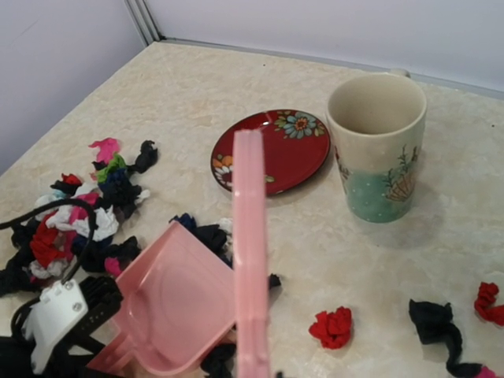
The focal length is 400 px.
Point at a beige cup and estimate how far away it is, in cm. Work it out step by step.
Location: (376, 110)
Edge pixels: (336, 158), (422, 137)
Apparent span = sqrt((422 - 336)^2 + (158 - 137)^2) = 89 px
Real span: about 8.1 cm
Depth = focal length * real span / apparent span = 400 * 8.1 / 89 = 36.4 cm
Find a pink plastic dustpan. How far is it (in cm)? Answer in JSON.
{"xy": [176, 313], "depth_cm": 40.8}
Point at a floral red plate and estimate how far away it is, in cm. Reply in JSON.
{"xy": [296, 137], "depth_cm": 53.7}
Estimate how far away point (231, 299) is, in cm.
38.0
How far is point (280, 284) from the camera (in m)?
0.40
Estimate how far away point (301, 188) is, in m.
0.49
